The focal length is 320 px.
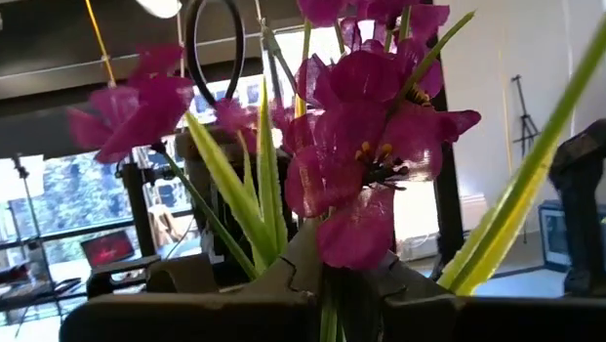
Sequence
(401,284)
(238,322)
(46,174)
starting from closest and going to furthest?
(238,322)
(401,284)
(46,174)

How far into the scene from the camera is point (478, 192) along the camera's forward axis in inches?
131.06

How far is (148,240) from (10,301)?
1.422 metres

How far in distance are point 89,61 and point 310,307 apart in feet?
9.602

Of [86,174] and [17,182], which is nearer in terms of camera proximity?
[17,182]

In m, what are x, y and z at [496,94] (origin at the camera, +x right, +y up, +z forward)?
(1.978, 0.784, 3.225)

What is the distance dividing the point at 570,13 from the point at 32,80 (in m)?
4.806

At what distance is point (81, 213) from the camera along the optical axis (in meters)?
2.984

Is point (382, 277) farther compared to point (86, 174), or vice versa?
point (86, 174)

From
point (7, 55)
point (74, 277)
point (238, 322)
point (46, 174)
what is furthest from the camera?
point (46, 174)

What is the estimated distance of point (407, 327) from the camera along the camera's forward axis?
0.161 feet

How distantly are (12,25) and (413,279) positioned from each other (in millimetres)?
3281

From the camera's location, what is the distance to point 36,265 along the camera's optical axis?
2.008 meters

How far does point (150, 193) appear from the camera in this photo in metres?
1.004

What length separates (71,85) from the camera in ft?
7.842

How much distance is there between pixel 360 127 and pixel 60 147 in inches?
132.80

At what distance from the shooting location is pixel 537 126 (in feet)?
10.661

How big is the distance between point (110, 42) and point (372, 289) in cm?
285.1

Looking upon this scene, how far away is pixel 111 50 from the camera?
233.4 cm

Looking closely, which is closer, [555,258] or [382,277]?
[382,277]

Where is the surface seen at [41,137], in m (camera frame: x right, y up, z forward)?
(-2.235, 0.288, 2.669)

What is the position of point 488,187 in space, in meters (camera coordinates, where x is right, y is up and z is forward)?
(1.962, -0.171, 3.325)

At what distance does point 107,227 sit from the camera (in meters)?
3.003
